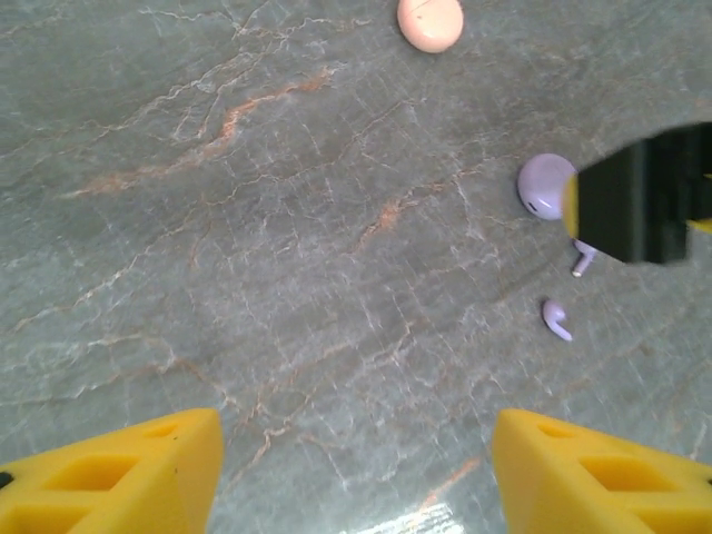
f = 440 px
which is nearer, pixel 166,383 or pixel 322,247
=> Pixel 166,383.
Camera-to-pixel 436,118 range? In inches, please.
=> Approximately 12.4 inches.
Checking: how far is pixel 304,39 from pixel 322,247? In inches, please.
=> Approximately 5.6 inches.
